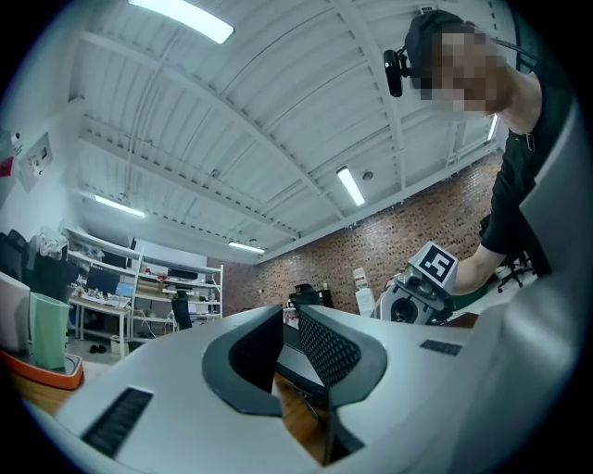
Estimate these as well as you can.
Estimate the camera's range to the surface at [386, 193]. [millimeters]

3046 millimeters.

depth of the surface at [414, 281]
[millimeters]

180 millimeters.

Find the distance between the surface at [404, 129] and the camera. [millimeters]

1616 millimeters.

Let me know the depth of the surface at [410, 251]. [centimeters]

250.2 centimeters.

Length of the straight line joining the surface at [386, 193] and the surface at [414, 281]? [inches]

146.4 inches.

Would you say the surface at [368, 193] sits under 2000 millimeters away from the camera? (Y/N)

N.

